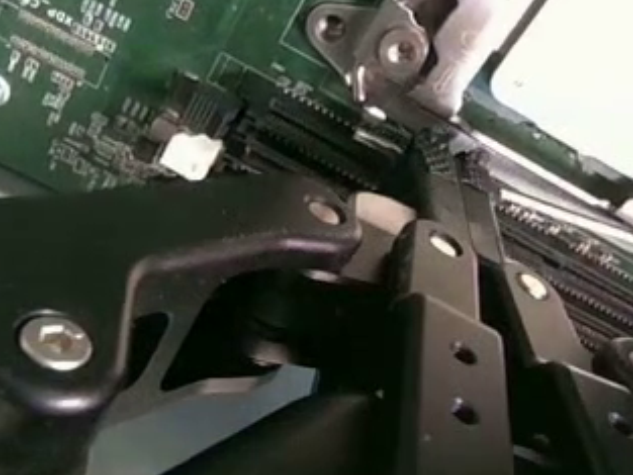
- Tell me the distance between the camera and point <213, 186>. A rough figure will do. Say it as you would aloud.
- Ten centimetres.
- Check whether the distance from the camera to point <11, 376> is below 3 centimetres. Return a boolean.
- False
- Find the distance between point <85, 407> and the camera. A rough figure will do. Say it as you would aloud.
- Seven centimetres.
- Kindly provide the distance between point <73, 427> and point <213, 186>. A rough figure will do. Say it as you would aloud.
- Four centimetres.
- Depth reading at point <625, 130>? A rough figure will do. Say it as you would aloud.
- Fifteen centimetres.
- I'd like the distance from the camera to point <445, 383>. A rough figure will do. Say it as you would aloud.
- Eight centimetres.
